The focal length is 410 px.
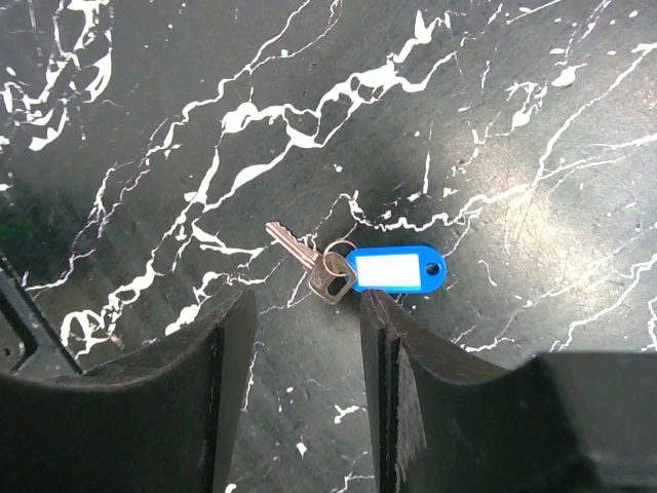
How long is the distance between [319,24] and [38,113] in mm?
177

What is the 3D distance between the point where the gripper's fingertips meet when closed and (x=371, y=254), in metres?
0.053

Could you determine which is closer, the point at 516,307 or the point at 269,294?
the point at 516,307

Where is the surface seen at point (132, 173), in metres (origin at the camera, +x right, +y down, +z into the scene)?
(-0.110, -0.043, 0.225)

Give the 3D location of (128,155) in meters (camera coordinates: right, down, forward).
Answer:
(-0.112, -0.053, 0.224)

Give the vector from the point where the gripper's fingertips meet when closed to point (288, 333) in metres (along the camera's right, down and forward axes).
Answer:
(-0.013, 0.027, 0.063)

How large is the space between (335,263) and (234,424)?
3.97 inches

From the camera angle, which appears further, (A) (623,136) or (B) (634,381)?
(A) (623,136)

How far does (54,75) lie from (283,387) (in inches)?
8.67

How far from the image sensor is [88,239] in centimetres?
24.0

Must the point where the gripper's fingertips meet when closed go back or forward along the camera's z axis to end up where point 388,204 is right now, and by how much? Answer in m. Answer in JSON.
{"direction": "forward", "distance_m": 0.040}

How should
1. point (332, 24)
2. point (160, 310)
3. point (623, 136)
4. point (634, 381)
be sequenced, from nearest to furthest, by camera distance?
point (634, 381) → point (623, 136) → point (332, 24) → point (160, 310)

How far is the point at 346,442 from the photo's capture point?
213 millimetres

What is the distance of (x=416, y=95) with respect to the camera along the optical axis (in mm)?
179

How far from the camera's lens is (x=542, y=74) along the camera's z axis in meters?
0.165

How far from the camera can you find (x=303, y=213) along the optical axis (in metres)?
0.201

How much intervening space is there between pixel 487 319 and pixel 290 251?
100 millimetres

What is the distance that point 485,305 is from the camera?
0.184 meters

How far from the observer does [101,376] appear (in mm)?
66

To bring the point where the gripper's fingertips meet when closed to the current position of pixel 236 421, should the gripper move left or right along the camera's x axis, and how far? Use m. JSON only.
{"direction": "left", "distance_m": 0.019}

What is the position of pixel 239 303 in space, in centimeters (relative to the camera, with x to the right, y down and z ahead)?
(-2.7, 1.6, 12.1)

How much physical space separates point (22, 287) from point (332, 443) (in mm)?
221

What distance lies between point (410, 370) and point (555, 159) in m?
0.137

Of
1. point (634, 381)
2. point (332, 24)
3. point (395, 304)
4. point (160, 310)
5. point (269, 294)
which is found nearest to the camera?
point (634, 381)

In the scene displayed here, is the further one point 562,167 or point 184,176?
point 184,176

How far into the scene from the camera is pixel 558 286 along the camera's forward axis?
175 mm

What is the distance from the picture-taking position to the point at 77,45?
22.3cm
